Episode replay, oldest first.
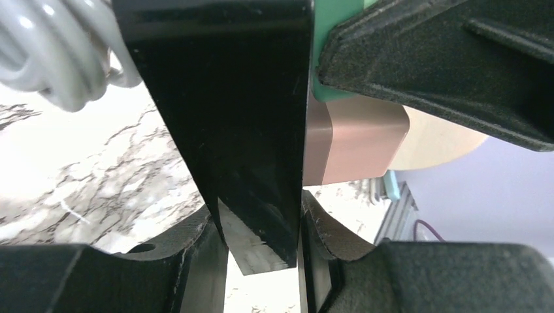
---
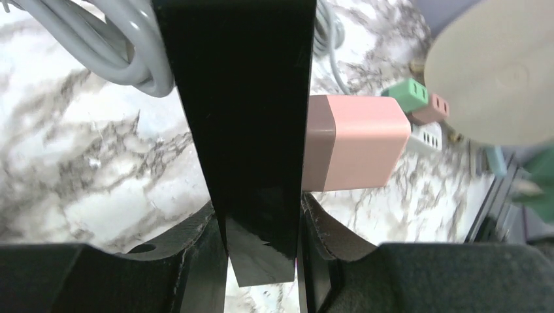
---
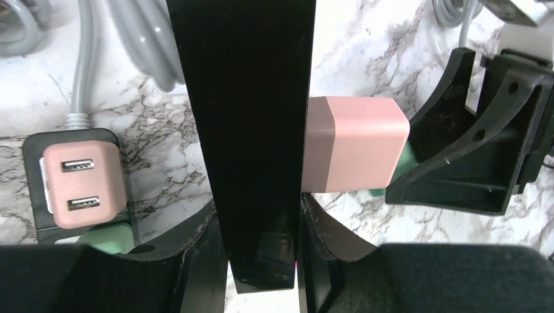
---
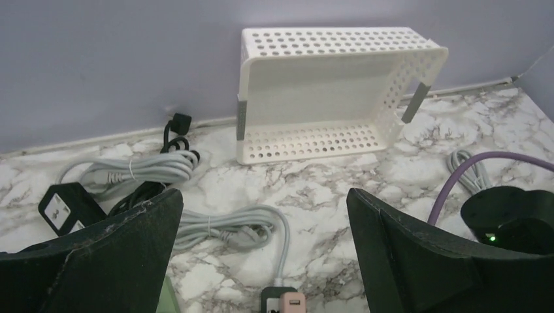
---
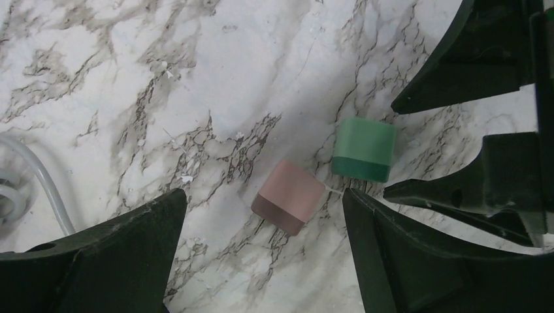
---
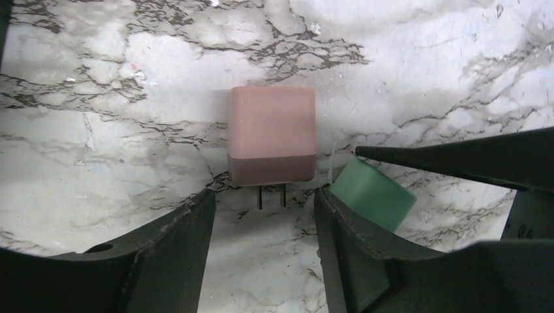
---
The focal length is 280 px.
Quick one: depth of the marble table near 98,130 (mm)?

132 millimetres

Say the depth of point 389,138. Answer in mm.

179 millimetres

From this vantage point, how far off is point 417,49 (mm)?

172 millimetres

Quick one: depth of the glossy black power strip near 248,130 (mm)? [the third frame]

77 millimetres

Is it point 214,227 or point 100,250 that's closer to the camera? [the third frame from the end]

point 100,250

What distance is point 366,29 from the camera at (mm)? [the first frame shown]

64 millimetres

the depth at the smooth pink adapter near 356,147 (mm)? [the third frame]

114 millimetres

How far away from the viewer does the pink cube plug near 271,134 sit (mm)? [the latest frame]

126 millimetres

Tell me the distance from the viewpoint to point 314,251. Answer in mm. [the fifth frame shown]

236 millimetres

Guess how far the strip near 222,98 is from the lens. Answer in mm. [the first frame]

56 millimetres

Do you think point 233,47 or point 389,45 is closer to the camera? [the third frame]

point 233,47

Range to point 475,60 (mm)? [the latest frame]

187 millimetres

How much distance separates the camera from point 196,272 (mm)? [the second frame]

72 millimetres

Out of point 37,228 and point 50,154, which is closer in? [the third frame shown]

point 50,154

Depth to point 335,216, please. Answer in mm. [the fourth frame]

462 millimetres

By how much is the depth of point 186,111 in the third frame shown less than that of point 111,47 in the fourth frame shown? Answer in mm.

126 millimetres

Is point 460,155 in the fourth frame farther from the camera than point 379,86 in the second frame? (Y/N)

Y

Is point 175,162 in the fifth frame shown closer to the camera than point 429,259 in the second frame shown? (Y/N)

N

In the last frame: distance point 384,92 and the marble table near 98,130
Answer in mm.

156 millimetres

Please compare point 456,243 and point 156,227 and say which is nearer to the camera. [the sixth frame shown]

point 156,227

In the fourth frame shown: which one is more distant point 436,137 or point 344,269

point 436,137

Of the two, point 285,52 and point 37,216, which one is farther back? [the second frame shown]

point 37,216

